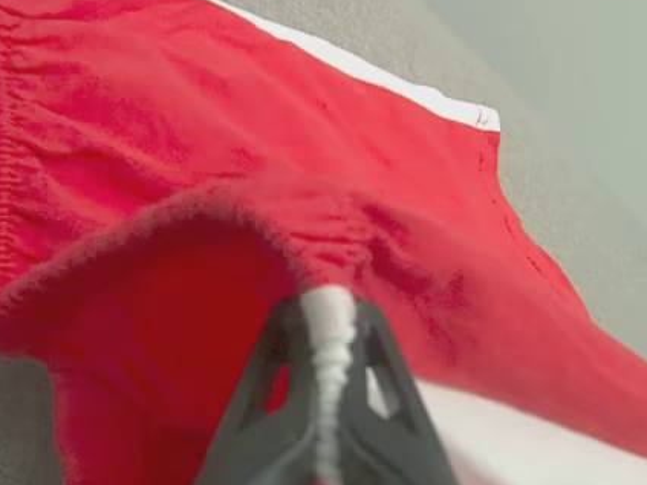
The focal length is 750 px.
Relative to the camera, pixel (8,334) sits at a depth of 5.7 in.
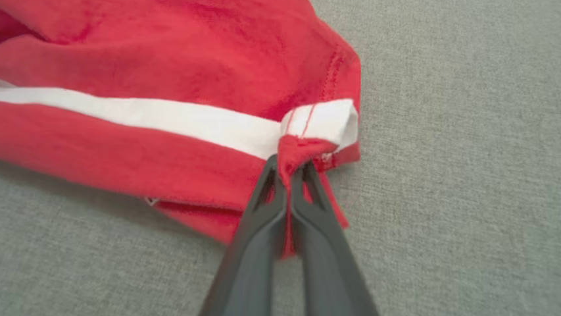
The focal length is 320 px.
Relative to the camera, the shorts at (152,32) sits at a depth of 5.4 in.
